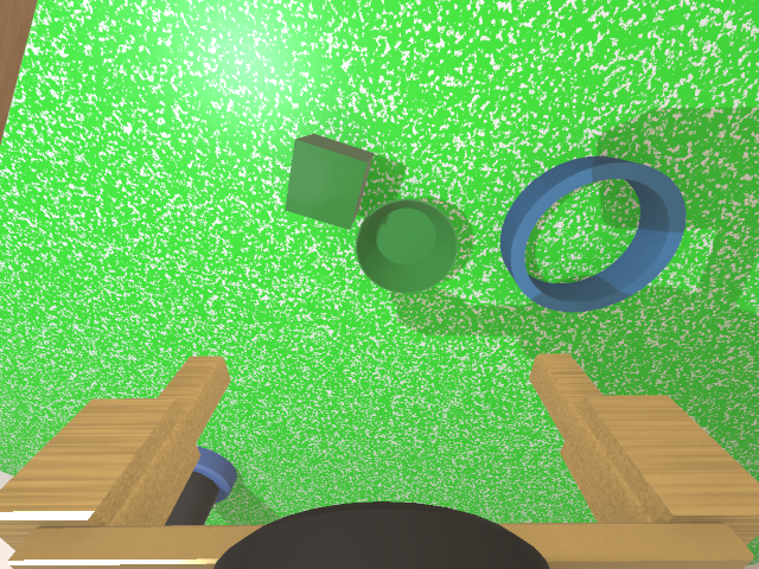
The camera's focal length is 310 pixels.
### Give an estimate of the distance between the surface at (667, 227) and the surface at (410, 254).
6 in

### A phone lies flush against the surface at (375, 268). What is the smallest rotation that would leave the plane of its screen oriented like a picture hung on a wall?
26°

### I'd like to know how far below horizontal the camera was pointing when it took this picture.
60°

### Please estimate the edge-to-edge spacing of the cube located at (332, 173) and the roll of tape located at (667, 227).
4 in

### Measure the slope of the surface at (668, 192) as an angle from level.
1°

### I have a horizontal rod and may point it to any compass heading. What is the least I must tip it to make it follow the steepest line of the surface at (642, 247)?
90°

